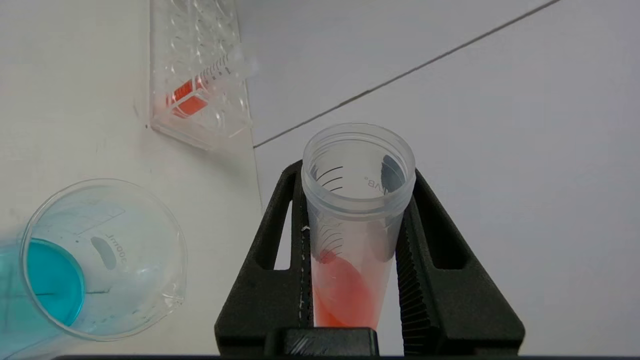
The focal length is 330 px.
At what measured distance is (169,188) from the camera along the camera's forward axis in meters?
0.332

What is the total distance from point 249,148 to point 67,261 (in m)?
0.295

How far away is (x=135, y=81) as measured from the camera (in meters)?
0.340

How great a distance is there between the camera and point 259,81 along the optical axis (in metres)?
0.531

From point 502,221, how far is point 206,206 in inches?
12.36

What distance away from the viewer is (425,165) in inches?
14.54

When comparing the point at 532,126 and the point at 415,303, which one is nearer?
the point at 415,303

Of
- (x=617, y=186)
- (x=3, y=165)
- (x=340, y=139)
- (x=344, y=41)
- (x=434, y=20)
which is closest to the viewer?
(x=340, y=139)

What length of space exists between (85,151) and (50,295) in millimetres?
116

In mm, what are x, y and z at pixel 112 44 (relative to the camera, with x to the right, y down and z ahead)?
(-214, -142, 329)

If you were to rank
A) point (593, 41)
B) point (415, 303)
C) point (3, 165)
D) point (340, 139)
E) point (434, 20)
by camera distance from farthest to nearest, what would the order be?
1. point (434, 20)
2. point (593, 41)
3. point (3, 165)
4. point (340, 139)
5. point (415, 303)

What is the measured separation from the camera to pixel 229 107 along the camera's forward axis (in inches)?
14.11

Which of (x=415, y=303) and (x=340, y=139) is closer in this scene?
(x=415, y=303)

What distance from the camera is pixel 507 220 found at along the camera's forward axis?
318 mm

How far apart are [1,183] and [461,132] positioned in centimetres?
39.7

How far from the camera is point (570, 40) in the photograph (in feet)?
1.087

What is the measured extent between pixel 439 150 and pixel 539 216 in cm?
11.7

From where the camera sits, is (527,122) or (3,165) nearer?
(3,165)

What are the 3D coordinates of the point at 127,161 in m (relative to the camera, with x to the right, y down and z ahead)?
(-0.180, -0.021, 0.299)

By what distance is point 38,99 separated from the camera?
24.9cm

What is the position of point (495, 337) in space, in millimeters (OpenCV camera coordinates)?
(35, 31, 64)

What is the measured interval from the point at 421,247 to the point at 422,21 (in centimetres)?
41.1

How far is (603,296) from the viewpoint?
271 mm
